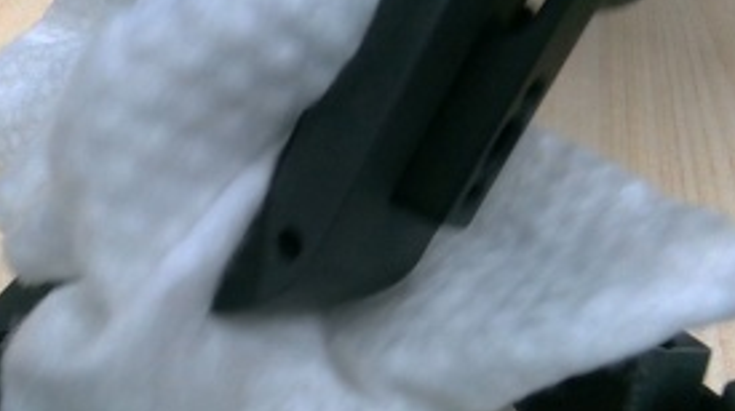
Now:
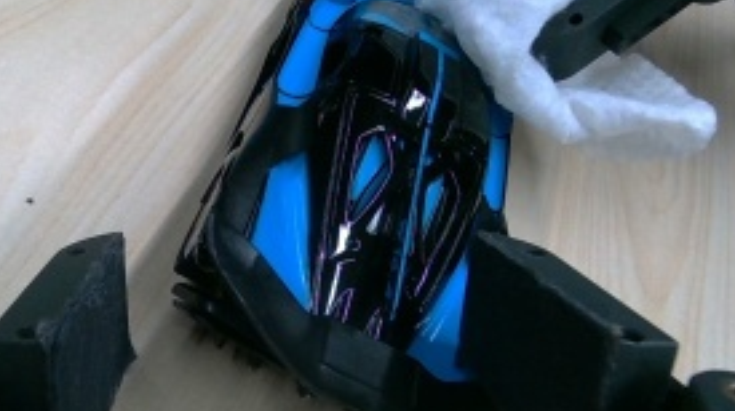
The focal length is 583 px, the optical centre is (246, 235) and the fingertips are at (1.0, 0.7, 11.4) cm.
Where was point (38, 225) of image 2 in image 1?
[1, 273]
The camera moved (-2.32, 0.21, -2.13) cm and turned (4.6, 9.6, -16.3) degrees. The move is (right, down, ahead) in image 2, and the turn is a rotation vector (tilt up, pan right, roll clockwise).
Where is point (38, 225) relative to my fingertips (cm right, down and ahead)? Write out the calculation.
Same point in image 1: (1, 273)
Lens distortion: small
Without the rotation = (1, 273) rotated by (-4.6, -9.6, 16.3) degrees = (-132, 233)
Shift in x = -132 - 38 = -170 px
Pixels from centre = -132 - 246 = -378 px
Depth = (focal length * move right - pixels from centre * move ahead) / shift = (583 * (-2.32) - (-378) * (-2.13)) / (-170) = (-1352.56 - 805.14) / (-170) = -2157.7 / (-170) = 12.7 cm
Right of the camera = (x - centre x) * depth / focal length = (38 - 246) * 12.7 / 583 = -4.5 cm
Down from the camera = (y - centre y) * depth / focal length = (225 - 235) * 12.7 / 583 = -0.2 cm
From the fingertips = (right, down, depth) - fingertips = (-4.5, -0.2, 12.7) - (1.0, 0.7, 11.4) = (-5.5, -0.9, 1.3) cm
Would the fingertips close on that exact spot? no
